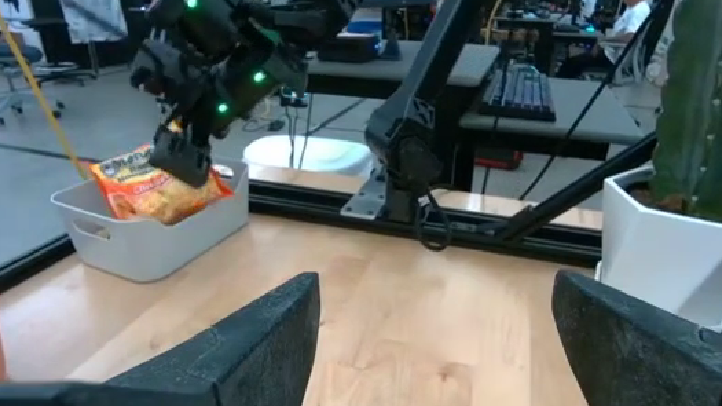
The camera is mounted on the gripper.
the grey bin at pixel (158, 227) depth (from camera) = 0.492 m
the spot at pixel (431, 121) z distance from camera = 0.549 m
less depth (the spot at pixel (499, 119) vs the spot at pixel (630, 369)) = the spot at pixel (630, 369)
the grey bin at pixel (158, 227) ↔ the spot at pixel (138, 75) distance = 0.157 m
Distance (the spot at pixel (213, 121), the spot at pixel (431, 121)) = 0.250 m
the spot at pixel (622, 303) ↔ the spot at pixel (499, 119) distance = 0.851 m
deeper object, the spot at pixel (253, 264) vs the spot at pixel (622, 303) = the spot at pixel (253, 264)
